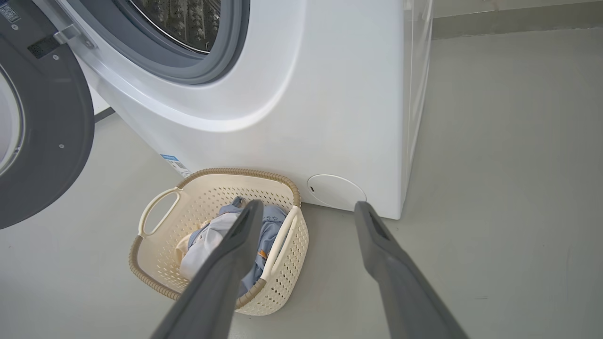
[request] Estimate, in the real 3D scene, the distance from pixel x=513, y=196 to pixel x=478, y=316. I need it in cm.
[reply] 20.9
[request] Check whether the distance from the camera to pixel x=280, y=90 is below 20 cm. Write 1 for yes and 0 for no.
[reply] 0
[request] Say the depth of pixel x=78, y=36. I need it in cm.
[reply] 35.5
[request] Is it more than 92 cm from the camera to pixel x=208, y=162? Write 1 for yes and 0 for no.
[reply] 0
